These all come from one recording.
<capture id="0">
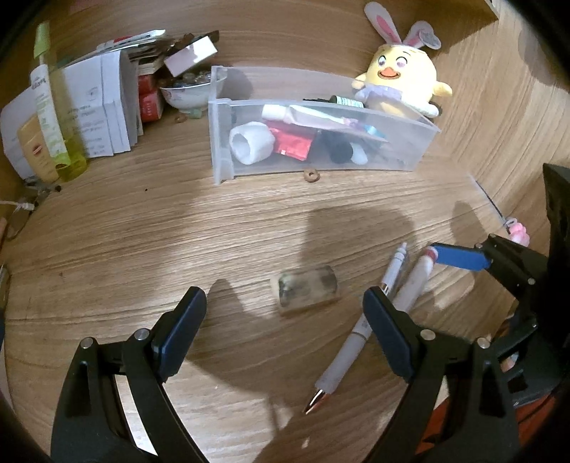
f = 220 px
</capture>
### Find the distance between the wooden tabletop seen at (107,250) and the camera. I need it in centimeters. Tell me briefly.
About 13.0 cm from the camera.

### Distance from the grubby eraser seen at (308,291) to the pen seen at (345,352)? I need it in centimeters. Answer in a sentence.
I'd say 4.2 cm.

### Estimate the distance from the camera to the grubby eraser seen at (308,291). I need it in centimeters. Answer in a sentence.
It's roughly 12.3 cm from the lens.

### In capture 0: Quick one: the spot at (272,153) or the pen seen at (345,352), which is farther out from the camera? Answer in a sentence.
The farther one is the spot at (272,153).

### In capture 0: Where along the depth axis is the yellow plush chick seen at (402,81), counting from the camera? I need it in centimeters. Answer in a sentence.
The camera is 28.1 cm from the yellow plush chick seen at (402,81).

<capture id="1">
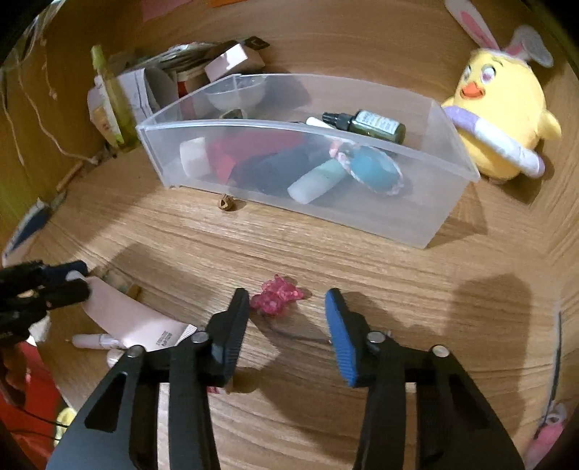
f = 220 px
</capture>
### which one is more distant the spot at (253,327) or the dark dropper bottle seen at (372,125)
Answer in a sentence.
The more distant is the dark dropper bottle seen at (372,125).

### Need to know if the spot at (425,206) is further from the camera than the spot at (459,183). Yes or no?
Yes.

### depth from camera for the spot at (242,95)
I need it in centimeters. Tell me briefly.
25.3 cm, roughly.

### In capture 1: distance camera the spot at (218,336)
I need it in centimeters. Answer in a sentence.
That's 7.8 cm.

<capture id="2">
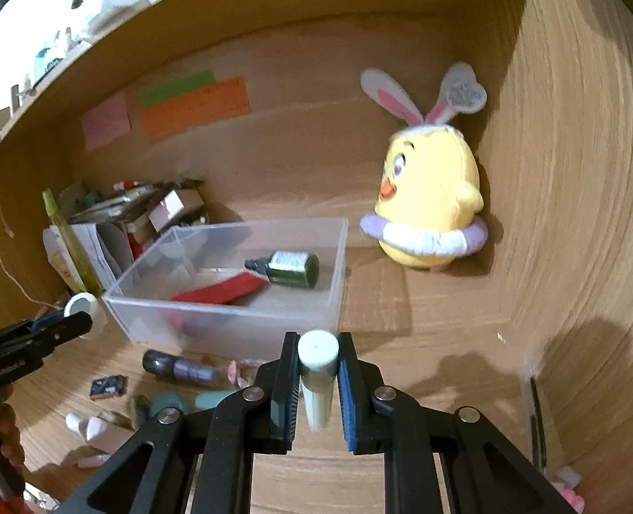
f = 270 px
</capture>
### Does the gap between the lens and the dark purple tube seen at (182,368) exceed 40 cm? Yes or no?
No.

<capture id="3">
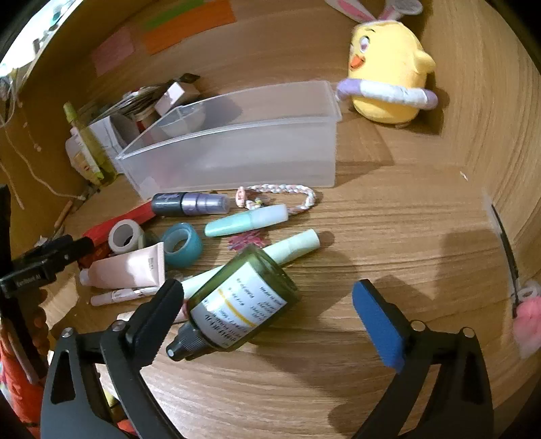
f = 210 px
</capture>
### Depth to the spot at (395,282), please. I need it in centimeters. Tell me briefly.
12.0 cm from the camera.

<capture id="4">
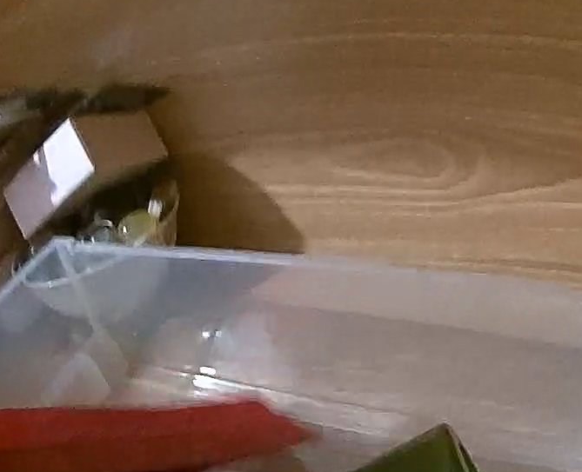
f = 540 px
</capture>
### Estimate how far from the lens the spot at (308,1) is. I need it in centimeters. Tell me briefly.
25.7 cm.

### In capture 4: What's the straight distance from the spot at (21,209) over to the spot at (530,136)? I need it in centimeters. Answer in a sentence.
I'd say 27.8 cm.

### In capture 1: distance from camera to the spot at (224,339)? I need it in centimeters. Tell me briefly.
7.6 cm from the camera.

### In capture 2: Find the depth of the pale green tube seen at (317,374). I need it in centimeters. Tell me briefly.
Somewhere near 10.3 cm.

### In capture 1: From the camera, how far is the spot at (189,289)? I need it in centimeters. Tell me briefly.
Close to 14.0 cm.

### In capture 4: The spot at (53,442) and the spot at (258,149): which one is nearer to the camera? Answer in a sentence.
The spot at (53,442) sits closer.

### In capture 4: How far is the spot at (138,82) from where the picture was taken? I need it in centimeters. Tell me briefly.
About 31.3 cm.

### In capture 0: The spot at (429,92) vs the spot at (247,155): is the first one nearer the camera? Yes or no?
No.

